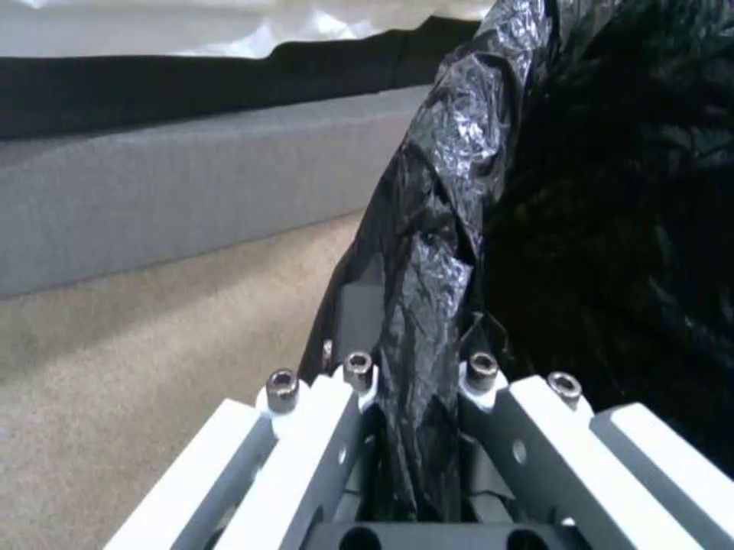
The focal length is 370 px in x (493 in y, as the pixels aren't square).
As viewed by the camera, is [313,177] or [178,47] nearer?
[178,47]

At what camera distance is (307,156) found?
535mm

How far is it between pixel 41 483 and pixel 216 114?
0.32m

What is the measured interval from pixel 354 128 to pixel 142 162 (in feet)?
0.98

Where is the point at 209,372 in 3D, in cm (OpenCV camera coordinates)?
(-19.7, 8.9, 45.8)

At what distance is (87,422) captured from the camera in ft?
1.25

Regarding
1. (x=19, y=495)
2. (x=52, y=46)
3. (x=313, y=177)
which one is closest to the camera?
(x=52, y=46)

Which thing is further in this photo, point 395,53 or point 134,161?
point 395,53

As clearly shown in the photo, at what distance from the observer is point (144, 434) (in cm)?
39.5

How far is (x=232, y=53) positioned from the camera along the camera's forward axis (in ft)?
1.16

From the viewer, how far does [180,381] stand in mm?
438

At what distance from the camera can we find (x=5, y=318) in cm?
40.0

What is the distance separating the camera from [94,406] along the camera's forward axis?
0.39 metres

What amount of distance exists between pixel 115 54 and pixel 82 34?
0.088 ft

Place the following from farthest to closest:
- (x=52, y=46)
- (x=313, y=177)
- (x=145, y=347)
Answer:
(x=313, y=177) → (x=145, y=347) → (x=52, y=46)

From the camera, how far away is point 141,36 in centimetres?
28.8

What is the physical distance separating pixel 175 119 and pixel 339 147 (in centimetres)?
24.8

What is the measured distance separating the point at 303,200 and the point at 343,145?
9.0 centimetres

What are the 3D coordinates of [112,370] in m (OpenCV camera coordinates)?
(-0.292, 0.081, 0.417)

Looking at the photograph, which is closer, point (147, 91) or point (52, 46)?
point (52, 46)

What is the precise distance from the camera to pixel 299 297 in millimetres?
574

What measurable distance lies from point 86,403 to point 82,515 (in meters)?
0.09

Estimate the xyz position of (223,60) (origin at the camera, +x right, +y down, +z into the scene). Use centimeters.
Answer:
(-15.0, -16.7, 38.0)
